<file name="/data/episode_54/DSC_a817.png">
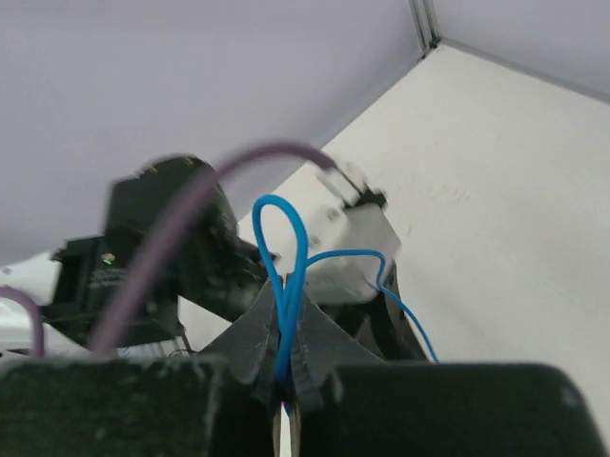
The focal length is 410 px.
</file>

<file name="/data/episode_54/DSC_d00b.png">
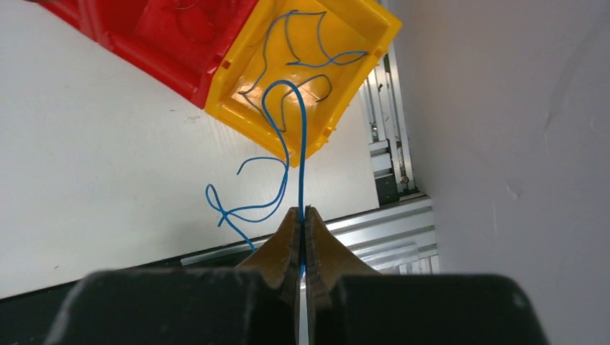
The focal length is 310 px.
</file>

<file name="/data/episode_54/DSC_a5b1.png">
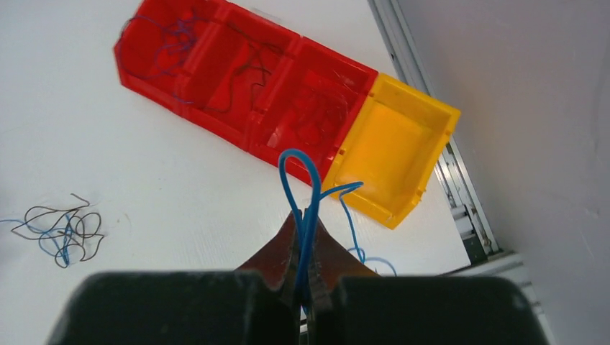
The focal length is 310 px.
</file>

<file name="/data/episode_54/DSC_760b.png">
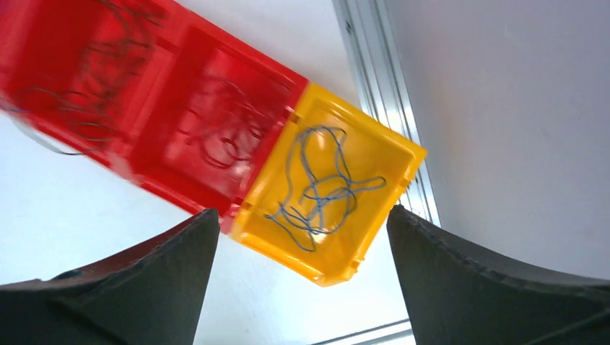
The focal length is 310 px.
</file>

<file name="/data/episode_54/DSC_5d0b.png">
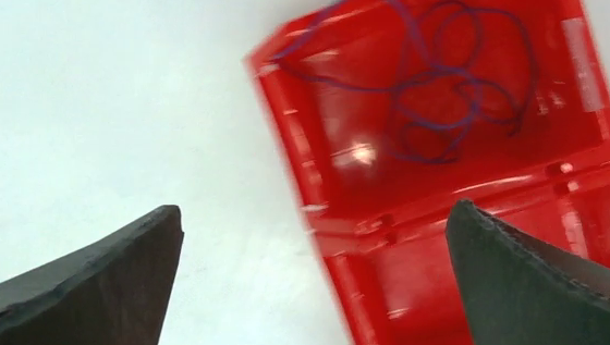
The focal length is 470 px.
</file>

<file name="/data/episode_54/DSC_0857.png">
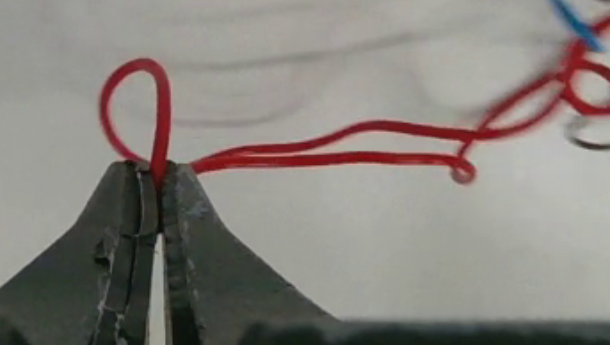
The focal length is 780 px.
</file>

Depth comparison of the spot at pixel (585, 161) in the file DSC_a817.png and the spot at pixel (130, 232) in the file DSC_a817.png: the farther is the spot at pixel (585, 161) in the file DSC_a817.png.
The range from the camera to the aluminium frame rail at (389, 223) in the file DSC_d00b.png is 426 mm.
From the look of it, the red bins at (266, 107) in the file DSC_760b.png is 342 mm from the camera.
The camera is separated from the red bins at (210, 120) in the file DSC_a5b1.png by 466 mm.
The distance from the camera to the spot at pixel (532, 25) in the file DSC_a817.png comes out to 616 mm.
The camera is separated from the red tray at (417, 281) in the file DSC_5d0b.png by 327 mm.
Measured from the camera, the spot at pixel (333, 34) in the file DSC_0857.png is 217 mm away.
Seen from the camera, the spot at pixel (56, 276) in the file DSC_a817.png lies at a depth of 275 mm.
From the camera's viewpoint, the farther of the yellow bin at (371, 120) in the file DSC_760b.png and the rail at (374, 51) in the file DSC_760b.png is the rail.
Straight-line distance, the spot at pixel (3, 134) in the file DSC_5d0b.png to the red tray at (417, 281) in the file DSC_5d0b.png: 341 mm.
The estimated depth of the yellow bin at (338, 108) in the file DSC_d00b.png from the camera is 305 mm.
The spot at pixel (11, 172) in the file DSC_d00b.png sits 372 mm from the camera.
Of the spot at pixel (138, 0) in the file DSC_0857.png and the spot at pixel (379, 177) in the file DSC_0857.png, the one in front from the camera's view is the spot at pixel (138, 0) in the file DSC_0857.png.
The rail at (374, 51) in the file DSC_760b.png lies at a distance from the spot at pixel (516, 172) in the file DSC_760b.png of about 218 mm.
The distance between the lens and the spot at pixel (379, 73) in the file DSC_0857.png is 226 mm.
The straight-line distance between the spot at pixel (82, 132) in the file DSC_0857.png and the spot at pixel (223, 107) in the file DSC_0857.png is 46 mm.
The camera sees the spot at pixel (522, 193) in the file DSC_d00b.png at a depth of 241 mm.
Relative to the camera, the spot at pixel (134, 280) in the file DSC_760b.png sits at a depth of 75 mm.
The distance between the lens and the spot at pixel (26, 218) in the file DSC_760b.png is 372 mm.
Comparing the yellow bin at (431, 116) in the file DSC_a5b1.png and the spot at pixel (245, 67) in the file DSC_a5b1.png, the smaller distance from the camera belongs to the yellow bin at (431, 116) in the file DSC_a5b1.png.
